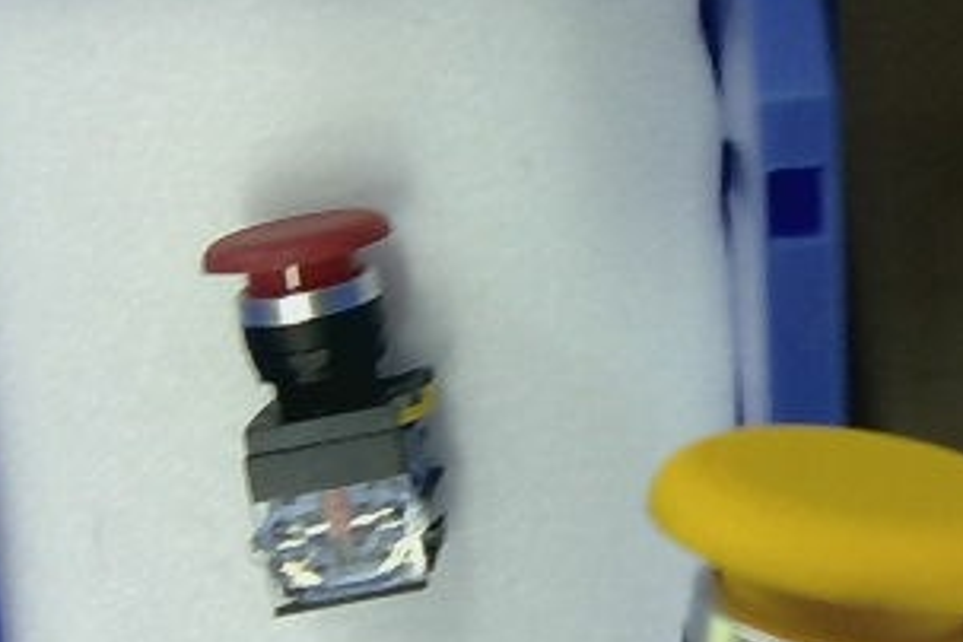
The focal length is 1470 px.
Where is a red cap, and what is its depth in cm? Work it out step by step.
Pixel: (284, 255)
Endpoints: (208, 272), (386, 236)
Span in pixels = √((386 - 208)² + (272 - 236)²) = 182 px
Real span ≈ 3.6 cm
Depth = focal length · real span / span in pixels = 1470 · 3.6 / 182 = 29.1 cm
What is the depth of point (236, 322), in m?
0.328
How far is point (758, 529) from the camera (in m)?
0.145
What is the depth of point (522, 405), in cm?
33.0
